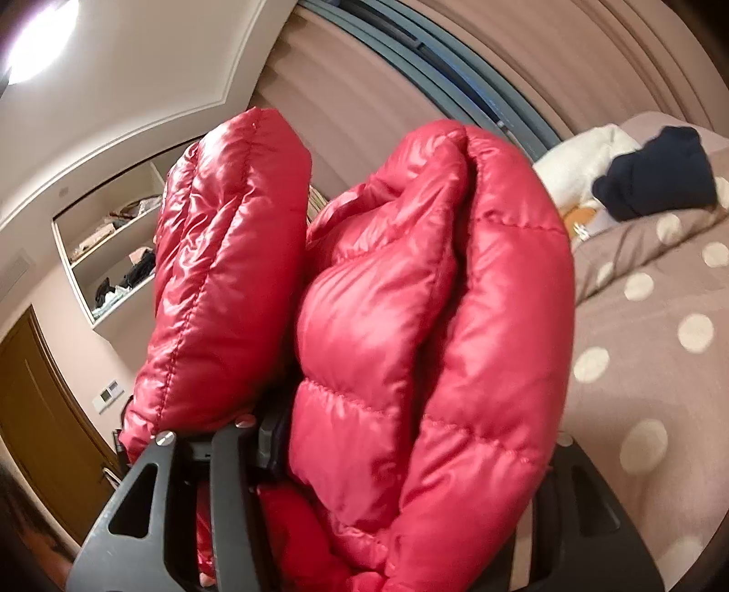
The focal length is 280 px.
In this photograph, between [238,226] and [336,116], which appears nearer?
[238,226]

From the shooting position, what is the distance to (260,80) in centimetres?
146.1

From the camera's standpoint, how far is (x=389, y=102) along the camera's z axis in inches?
47.72

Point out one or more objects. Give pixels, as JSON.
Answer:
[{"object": "bedspread", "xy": [638, 364]}]

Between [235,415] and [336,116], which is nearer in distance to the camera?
[235,415]

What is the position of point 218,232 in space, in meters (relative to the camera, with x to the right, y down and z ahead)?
(-0.048, -0.022, 0.082)

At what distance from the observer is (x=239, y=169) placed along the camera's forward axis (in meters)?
0.085

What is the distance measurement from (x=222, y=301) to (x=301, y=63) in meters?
1.913

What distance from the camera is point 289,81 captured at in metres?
1.384

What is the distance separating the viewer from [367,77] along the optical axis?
1163 millimetres

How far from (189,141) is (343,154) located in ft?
3.744

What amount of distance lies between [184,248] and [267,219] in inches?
1.38

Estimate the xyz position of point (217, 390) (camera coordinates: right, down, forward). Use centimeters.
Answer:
(-4.8, 3.0, 7.9)

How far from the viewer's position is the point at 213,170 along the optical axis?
8.6 centimetres

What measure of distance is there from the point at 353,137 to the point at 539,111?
1050mm

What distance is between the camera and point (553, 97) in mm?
742

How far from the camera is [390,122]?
1.290 m

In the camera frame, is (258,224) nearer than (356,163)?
Yes
